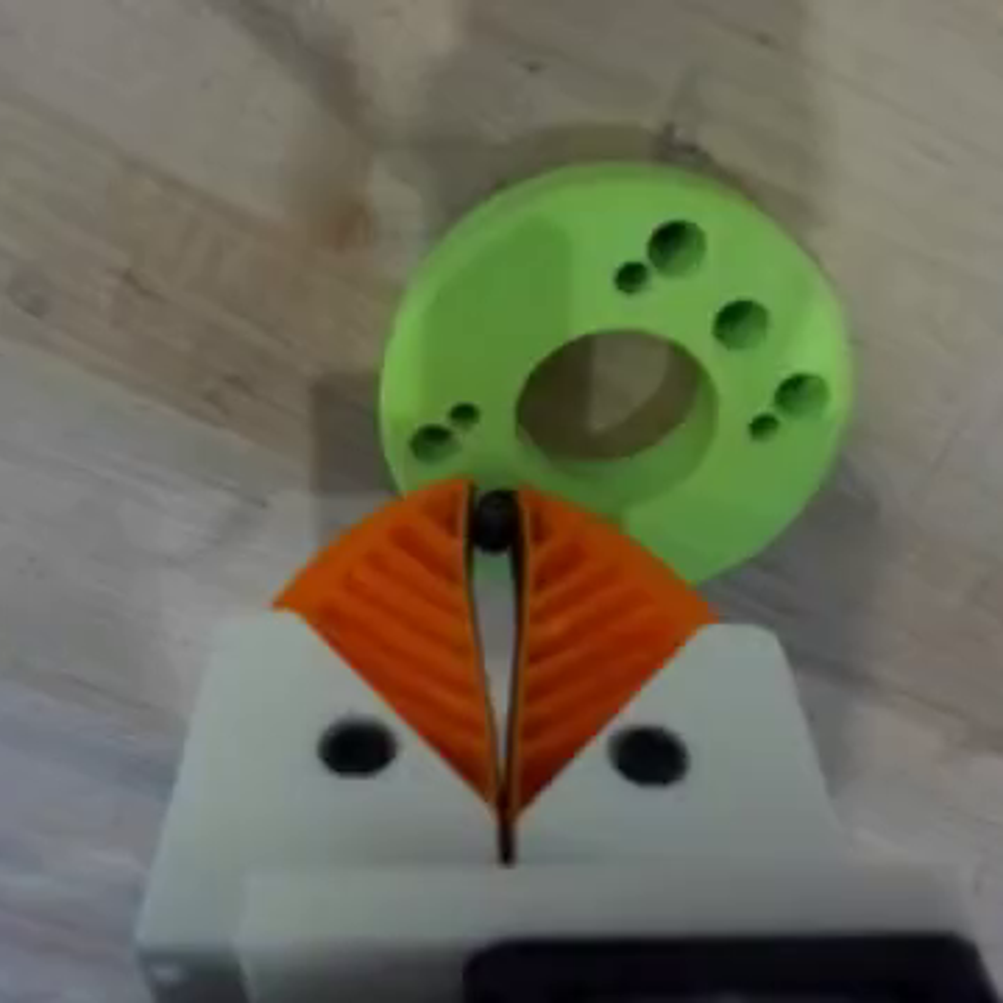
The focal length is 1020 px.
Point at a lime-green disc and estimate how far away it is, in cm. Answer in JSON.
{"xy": [458, 344], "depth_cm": 18.2}
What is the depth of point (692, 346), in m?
0.181
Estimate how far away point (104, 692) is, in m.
0.251
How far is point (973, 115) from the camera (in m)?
0.181
